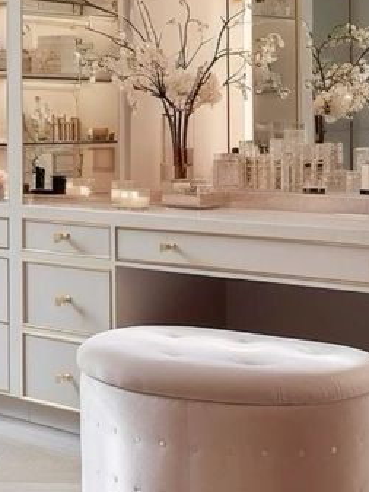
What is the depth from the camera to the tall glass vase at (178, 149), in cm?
444.9
